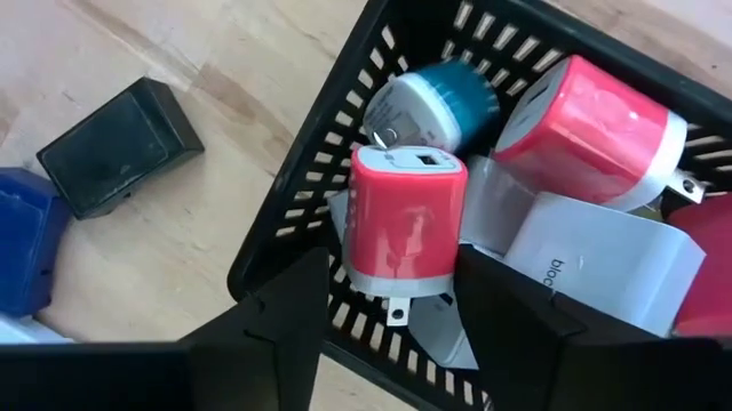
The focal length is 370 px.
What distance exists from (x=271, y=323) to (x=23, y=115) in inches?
7.62

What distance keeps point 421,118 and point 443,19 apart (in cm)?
3.0

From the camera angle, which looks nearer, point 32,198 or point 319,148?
point 319,148

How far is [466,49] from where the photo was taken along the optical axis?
0.398 ft

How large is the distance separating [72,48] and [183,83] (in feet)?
0.18

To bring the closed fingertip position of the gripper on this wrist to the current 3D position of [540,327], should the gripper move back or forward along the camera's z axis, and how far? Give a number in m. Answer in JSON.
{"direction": "back", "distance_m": 0.047}

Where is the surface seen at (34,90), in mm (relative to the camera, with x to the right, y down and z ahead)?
(-155, -54, 172)

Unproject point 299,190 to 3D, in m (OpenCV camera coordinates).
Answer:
(-0.020, -0.005, 0.115)

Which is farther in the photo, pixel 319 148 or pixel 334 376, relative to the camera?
pixel 334 376

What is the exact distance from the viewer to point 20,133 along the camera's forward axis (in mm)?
176

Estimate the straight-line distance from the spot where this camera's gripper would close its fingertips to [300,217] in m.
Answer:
0.04

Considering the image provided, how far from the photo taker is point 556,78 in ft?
0.32

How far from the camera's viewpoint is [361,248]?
0.10 metres

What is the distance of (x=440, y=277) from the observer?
0.317ft

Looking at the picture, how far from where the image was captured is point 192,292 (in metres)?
0.17

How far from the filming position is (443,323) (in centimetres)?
11.1

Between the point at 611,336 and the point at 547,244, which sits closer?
the point at 611,336

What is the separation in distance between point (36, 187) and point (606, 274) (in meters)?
0.22

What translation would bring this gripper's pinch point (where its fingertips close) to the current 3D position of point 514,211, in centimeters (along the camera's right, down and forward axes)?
(3.5, -1.7, 0.5)

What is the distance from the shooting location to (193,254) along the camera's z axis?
0.565ft

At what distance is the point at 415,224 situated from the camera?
92 millimetres

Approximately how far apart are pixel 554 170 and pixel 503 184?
0.65 inches

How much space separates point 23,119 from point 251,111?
0.11 metres

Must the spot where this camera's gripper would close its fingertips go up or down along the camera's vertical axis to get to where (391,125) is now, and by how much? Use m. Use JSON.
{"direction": "up", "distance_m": 0.045}

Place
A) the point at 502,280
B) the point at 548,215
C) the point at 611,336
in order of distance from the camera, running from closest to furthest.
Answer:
1. the point at 611,336
2. the point at 502,280
3. the point at 548,215

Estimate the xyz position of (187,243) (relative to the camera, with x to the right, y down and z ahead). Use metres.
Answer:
(-0.083, 0.018, 0.172)

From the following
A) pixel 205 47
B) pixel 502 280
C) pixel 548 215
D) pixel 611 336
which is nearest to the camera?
pixel 611 336
